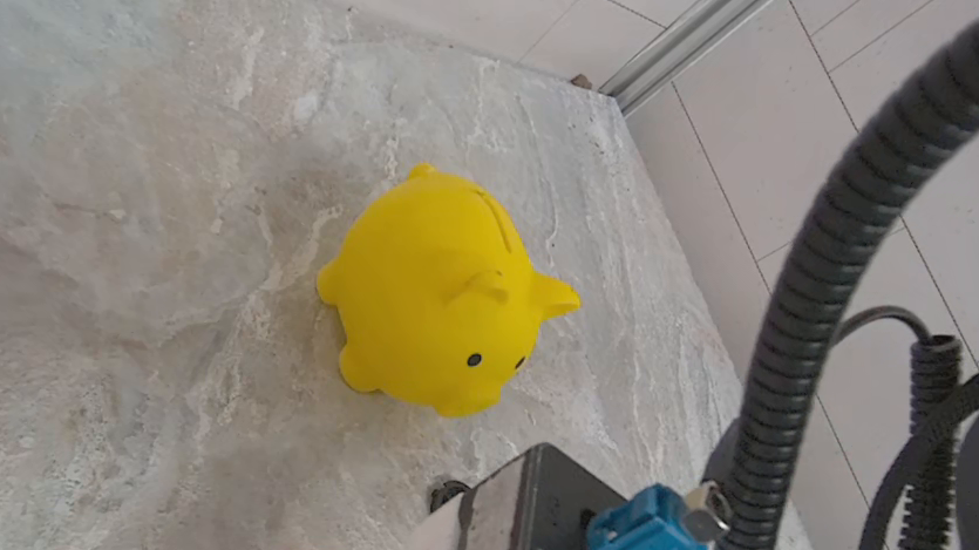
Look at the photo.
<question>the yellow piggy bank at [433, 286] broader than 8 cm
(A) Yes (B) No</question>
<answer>(A) Yes</answer>
